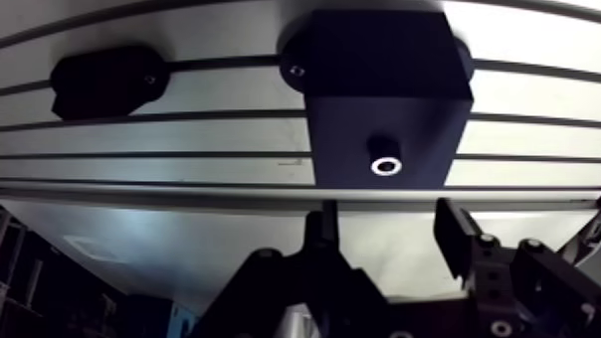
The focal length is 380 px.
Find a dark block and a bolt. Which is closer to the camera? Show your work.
Dark block: pixel (388, 93), depth ≈ 15.8 cm
Bolt: pixel (385, 164), depth ≈ 18.9 cm
Comparison: 15.8 < 18.9
Answer: dark block
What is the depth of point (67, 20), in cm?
20.5
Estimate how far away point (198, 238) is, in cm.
44.6
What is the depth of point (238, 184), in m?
0.362
